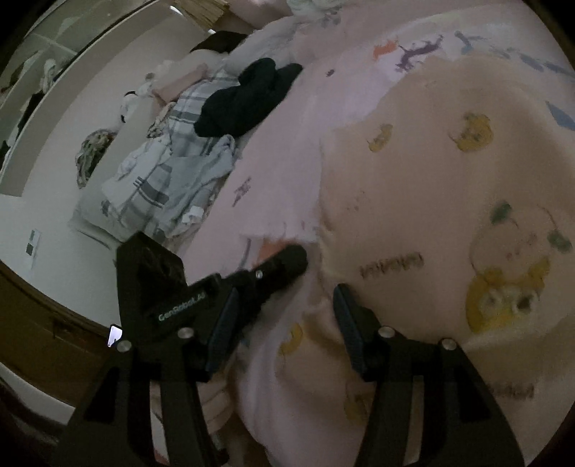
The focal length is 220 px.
Give a pixel on the pink printed bedsheet, and its distance along the optical axis in cm. -> (280, 151), 32.8 cm
The spot at (249, 408) is how far from the spot at (299, 305)? Measure in cm. -> 10.5
Measure the straight-line distance from the black garment at (248, 97) to the spot at (249, 96). Measure in cm. -> 0.5
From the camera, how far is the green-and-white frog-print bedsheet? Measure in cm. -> not in this picture
How far back from the lens is the spot at (344, 272)? Measure in cm. -> 13.3
Depth of the plaid grey cloth from the viewer? Measure in cm. -> 59.4
